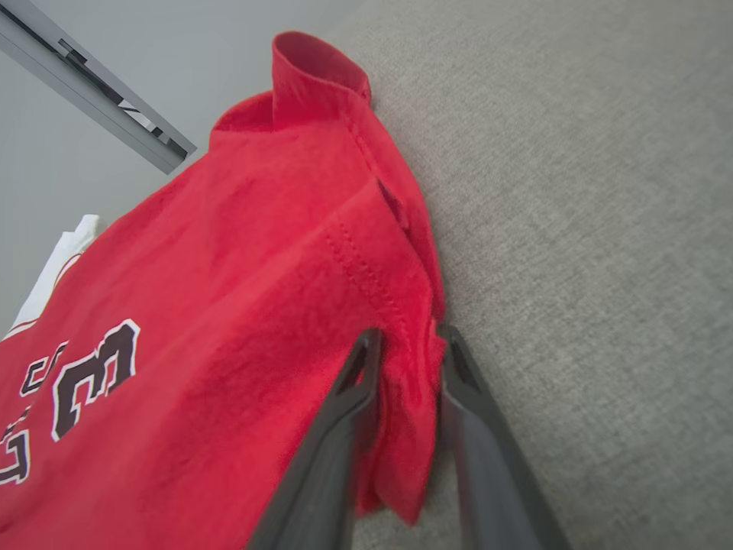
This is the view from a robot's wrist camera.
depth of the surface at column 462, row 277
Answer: 10.4 cm
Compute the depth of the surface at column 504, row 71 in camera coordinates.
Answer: 14.3 cm
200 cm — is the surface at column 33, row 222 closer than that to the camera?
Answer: Yes
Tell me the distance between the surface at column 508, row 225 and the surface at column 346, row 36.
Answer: 21.3 cm
